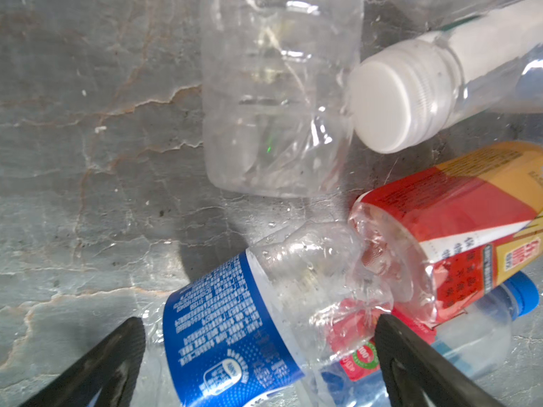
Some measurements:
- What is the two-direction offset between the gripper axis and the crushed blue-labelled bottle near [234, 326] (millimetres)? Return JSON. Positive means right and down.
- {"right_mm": -9, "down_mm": -12}
